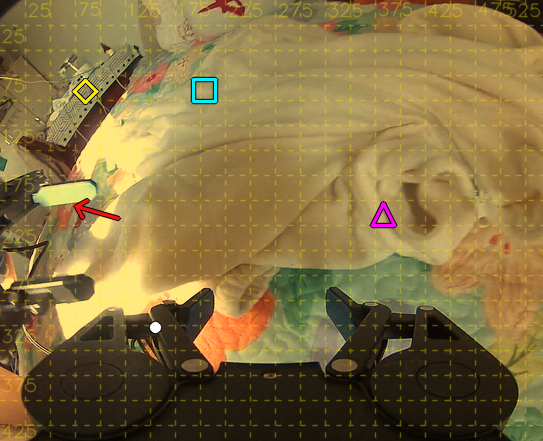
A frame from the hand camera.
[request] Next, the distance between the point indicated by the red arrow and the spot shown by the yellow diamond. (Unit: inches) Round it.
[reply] 38
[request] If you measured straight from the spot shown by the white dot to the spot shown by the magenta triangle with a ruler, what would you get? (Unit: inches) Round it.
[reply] 6
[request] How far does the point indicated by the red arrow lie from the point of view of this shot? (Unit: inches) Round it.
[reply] 18
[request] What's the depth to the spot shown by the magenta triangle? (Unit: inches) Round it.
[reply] 6
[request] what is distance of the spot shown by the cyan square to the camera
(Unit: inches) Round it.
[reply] 14
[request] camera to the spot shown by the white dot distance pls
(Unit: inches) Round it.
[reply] 3
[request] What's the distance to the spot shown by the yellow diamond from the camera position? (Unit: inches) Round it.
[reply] 36
